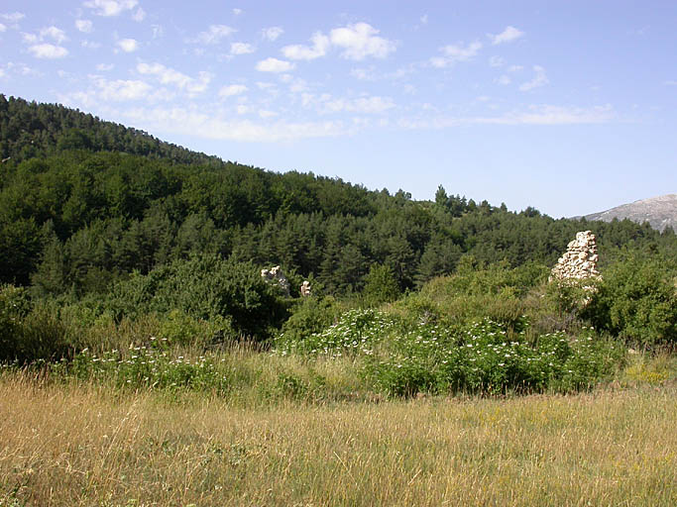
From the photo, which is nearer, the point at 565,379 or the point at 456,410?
the point at 456,410

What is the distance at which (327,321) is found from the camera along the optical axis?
1236 centimetres

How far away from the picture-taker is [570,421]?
515 cm

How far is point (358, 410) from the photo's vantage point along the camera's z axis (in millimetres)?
5500

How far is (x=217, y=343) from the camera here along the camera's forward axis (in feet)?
32.2

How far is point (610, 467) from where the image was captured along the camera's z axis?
3.78m

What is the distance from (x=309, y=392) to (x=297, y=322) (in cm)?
587

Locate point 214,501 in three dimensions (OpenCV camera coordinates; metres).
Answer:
(-0.68, 1.36, 2.98)

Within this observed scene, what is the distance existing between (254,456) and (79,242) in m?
58.8

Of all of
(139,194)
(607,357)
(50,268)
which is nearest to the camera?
(607,357)

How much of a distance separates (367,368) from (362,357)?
3.41 ft

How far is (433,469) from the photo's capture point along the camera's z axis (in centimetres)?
364

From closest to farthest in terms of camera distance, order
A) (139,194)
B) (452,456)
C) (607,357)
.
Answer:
(452,456) < (607,357) < (139,194)

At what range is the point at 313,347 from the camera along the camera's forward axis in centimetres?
994

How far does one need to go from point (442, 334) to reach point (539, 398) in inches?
106

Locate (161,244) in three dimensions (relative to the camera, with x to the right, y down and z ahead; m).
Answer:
(-20.04, -1.06, 61.44)

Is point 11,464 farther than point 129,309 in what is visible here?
No

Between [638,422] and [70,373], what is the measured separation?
6.18 metres

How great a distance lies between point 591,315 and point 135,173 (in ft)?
254

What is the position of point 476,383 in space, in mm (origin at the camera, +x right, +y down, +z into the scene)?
(1763, 1668, 6961)

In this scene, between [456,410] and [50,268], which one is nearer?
[456,410]

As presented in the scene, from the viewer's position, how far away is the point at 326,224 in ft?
253

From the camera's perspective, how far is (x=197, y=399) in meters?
5.67
